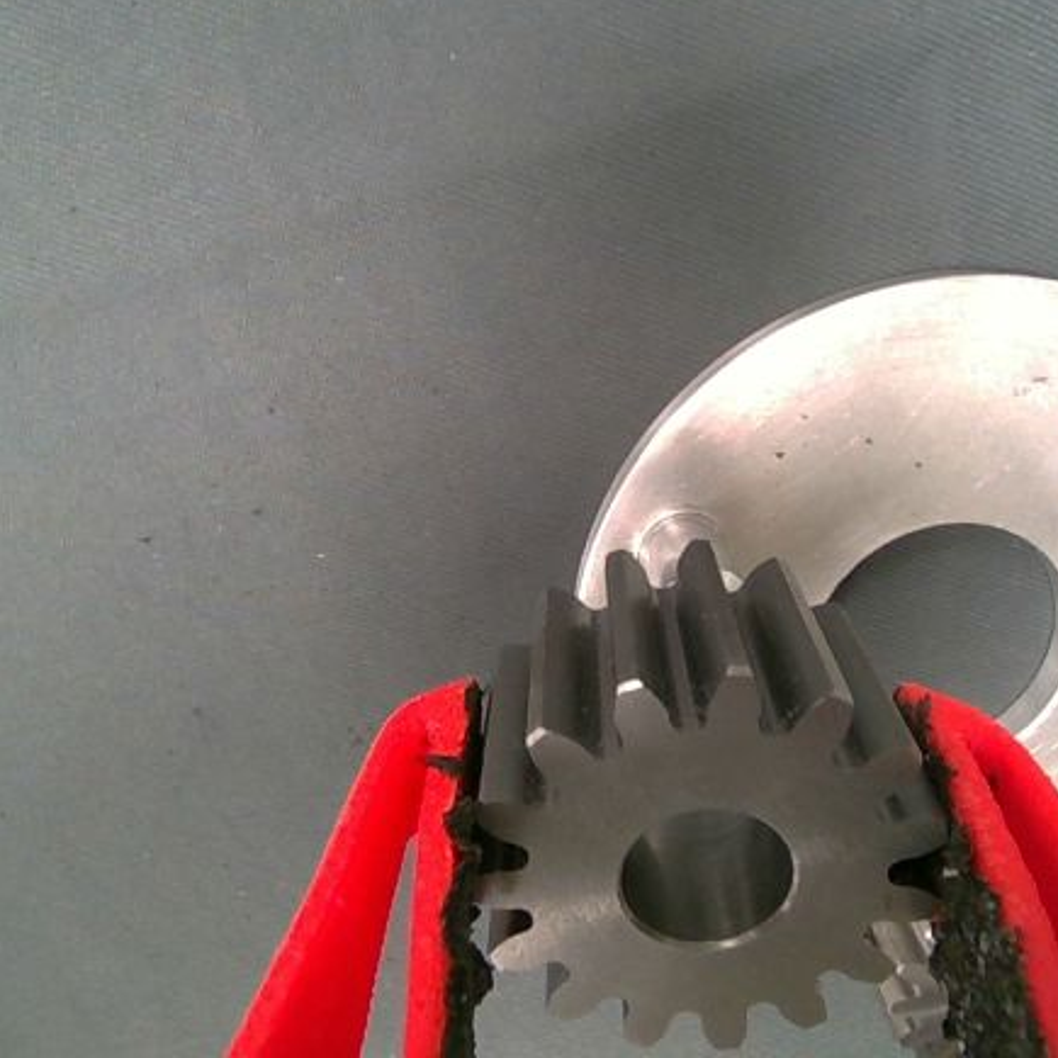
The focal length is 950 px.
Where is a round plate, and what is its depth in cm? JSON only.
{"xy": [891, 412], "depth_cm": 16.5}
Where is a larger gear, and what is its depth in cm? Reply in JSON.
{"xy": [708, 791], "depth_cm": 7.8}
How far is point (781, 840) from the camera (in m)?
0.083
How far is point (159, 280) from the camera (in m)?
0.155
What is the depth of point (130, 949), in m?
0.193
